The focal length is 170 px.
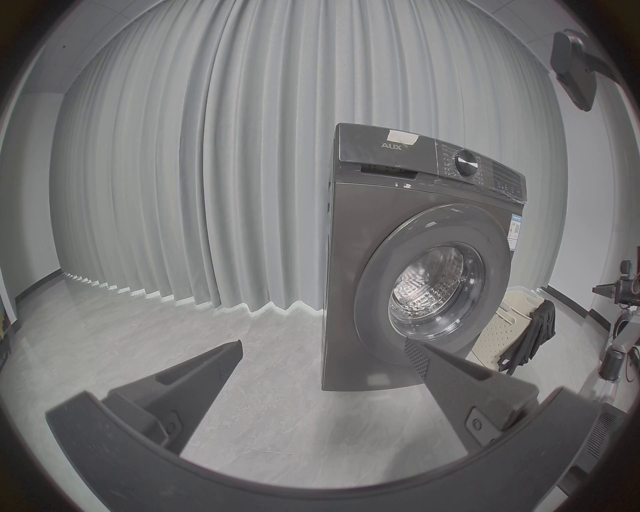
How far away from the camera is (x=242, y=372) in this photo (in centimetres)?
62.2

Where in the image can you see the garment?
(532, 327)

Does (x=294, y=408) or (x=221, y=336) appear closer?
(x=294, y=408)

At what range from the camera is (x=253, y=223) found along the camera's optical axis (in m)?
0.882

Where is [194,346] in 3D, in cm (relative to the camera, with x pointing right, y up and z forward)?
(-63.6, -46.3, 70.3)

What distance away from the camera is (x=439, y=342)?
0.428m

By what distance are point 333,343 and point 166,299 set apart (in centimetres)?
130.0

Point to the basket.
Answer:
[502,321]

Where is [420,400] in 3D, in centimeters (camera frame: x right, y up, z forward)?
(39.6, -57.1, 49.4)

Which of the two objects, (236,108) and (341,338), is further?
(236,108)

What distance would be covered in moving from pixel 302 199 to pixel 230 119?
58.1 centimetres

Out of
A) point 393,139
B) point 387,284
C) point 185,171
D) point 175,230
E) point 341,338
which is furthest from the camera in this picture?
point 175,230

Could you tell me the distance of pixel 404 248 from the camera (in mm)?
340

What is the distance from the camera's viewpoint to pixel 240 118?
66.7 cm

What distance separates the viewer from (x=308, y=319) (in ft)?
3.275

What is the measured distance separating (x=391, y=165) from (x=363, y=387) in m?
0.713

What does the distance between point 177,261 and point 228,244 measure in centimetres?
41.2

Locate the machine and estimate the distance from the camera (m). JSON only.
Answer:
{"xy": [412, 253], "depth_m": 0.348}

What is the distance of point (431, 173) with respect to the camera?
0.986 feet

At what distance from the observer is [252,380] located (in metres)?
0.591
